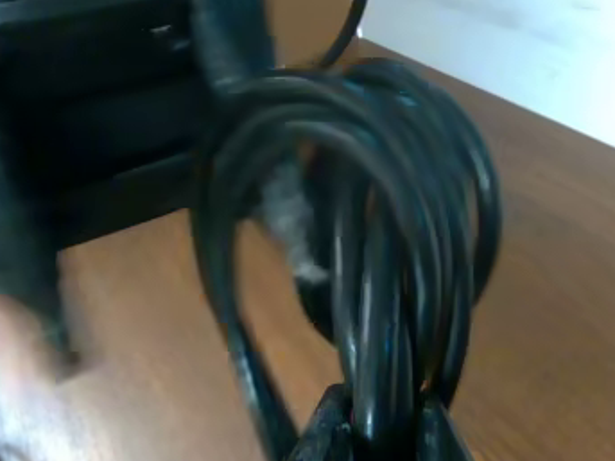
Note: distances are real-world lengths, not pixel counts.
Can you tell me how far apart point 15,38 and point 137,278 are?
22.95 inches

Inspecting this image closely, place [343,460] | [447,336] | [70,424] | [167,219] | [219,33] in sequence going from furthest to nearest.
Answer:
[167,219] > [70,424] > [219,33] > [447,336] > [343,460]

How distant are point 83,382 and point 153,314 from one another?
0.093m

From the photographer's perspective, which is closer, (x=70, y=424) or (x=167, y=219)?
(x=70, y=424)

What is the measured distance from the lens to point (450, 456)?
0.069 meters

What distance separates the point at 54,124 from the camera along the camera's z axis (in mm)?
164

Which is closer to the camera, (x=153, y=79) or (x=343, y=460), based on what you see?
(x=343, y=460)

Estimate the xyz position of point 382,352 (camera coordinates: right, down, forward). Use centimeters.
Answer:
(1.1, 1.8, 8.7)

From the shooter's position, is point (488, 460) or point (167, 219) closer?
point (488, 460)

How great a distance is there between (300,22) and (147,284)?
0.594 meters

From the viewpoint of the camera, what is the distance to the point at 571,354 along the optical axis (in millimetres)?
490

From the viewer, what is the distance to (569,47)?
0.689 m

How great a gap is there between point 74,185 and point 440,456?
0.459 ft

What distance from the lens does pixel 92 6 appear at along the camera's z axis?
15.3 cm

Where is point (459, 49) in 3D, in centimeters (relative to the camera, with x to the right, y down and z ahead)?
(24.0, -28.5, 88.3)

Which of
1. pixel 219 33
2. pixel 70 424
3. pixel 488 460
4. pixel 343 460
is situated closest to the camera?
pixel 343 460

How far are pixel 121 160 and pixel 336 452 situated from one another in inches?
5.04

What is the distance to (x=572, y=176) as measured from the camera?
2.209ft

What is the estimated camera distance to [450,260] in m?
0.093

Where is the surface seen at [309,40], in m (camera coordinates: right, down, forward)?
(0.006, -0.354, 1.085)

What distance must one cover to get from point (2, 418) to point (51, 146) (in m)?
0.519

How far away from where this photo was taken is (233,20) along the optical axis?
0.152 metres

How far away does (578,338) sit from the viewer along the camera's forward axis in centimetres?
50.1
